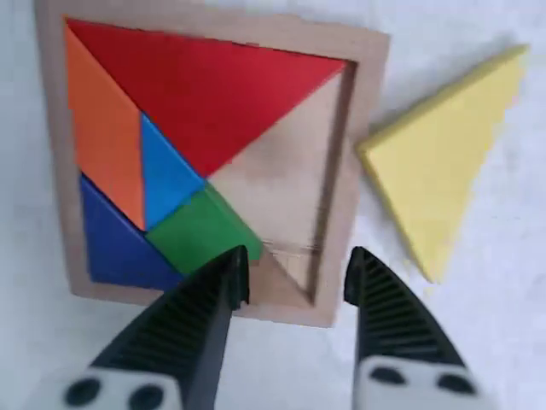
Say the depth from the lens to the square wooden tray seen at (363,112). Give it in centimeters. Close to 14.7 cm.
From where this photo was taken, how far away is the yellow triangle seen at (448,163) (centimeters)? The yellow triangle seen at (448,163) sits about 14.6 cm away.
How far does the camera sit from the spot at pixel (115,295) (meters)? Somewhere near 0.177 m.
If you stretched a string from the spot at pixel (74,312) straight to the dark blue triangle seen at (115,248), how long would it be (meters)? approx 0.060 m
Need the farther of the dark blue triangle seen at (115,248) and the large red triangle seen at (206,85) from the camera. That would be the dark blue triangle.
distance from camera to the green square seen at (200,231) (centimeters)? Maybe 16.2 cm.
